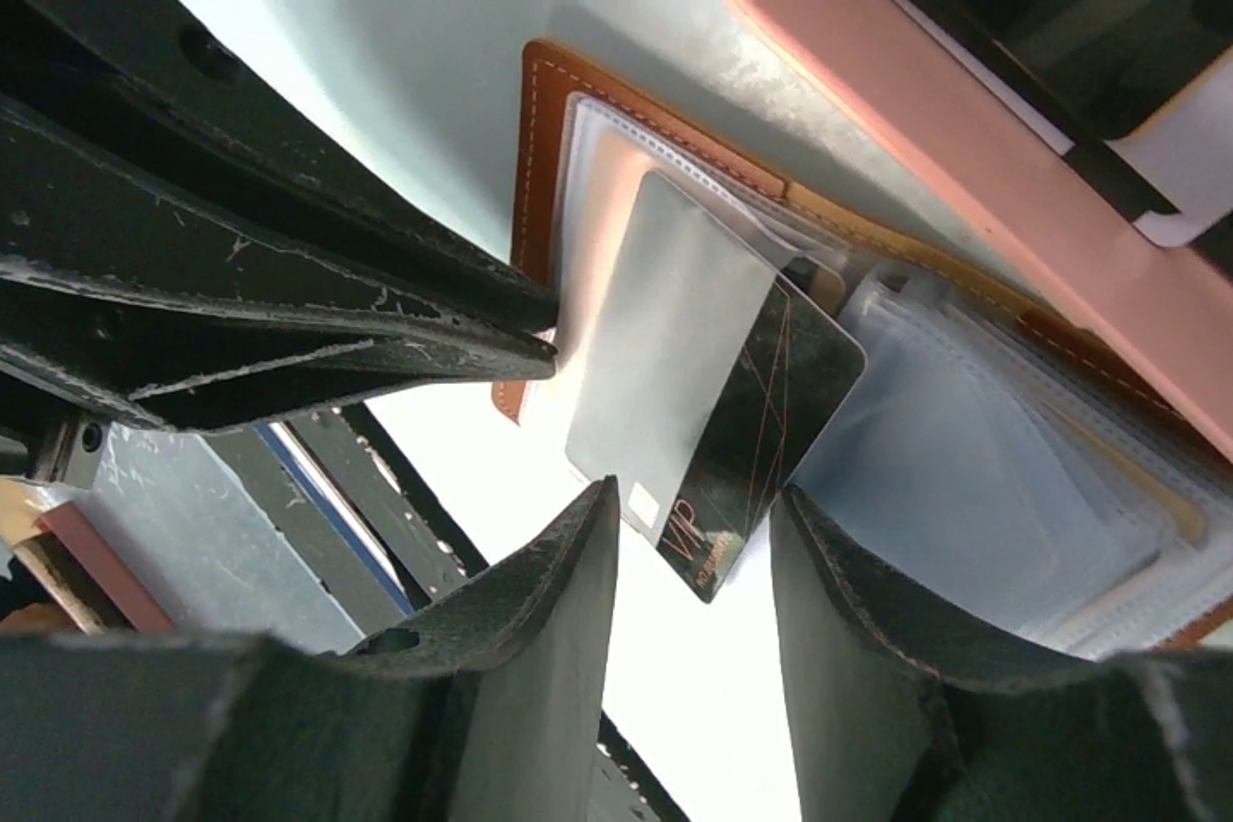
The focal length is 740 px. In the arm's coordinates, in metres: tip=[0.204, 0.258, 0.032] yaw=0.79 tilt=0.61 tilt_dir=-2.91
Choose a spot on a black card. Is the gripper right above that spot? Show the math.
Black card: at (773, 418)
Spot straight below the gripper: (704, 483)
Offset right in the image: about 0.015 m
Offset up in the image: about 0.022 m
Image right, in the arm's axes = (cos(yaw), sin(yaw)) = (cos(0.79), sin(0.79)) = (0.704, 0.710)
Image up, in the arm's axes = (-sin(yaw), cos(yaw)) = (-0.710, 0.704)
Move = offset right * image right + offset up * image up = 0.015 * (0.704, 0.710) + 0.022 * (-0.710, 0.704) = (-0.005, 0.026) m
Goal = tip + move = (0.204, 0.258) + (-0.005, 0.026) = (0.199, 0.284) m
Distance to move = sqrt((-0.005)^2 + 0.026^2) = 0.026 m
Lined up (within 0.02 m)? 0.026 >= 0.02, so no
